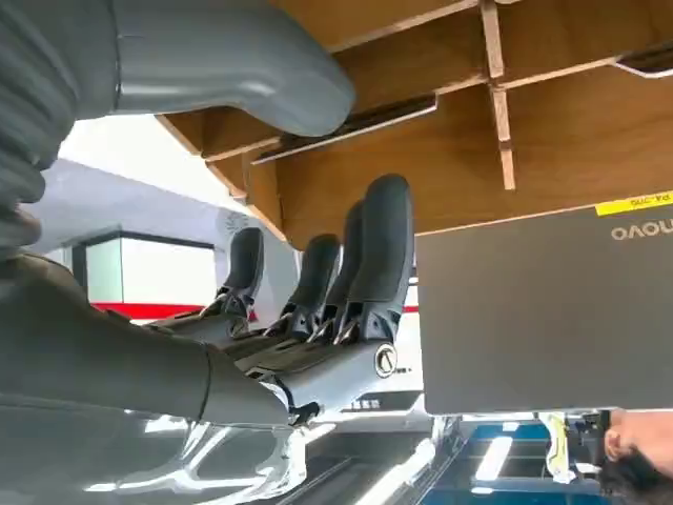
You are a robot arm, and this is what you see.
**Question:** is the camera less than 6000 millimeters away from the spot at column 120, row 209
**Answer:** yes

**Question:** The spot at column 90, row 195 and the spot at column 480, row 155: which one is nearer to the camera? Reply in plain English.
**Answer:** Comparing the spot at column 90, row 195 and the spot at column 480, row 155, the smaller distance from the camera belongs to the spot at column 480, row 155.

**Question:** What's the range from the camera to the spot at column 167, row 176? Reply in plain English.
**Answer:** The camera sees the spot at column 167, row 176 at a depth of 469 millimeters.

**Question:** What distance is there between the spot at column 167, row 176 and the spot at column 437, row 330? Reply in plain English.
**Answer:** In the real scene, the spot at column 167, row 176 and the spot at column 437, row 330 are separated by 309 millimeters, point to point.

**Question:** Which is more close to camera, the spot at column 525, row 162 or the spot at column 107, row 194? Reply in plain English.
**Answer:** Out of the spot at column 525, row 162 and the spot at column 107, row 194, closest to the camera is the spot at column 525, row 162.

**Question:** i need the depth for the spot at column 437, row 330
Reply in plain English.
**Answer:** Relative to the camera, the spot at column 437, row 330 sits at a depth of 355 millimeters.

